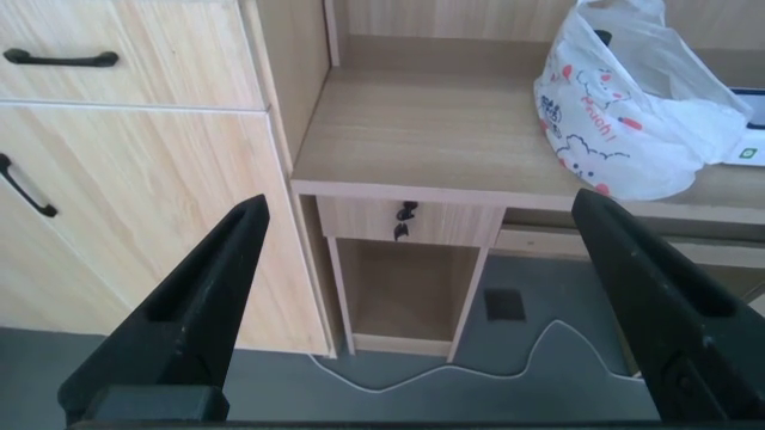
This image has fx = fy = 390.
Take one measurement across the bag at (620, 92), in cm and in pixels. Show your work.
Physical size ≈ 28.3 cm
Edges: (563, 23), (694, 180)
Apparent size = √((694 - 563)² + (180 - 23)²) = 204 px
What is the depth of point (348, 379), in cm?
94.5
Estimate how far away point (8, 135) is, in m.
0.482
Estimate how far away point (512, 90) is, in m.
0.643
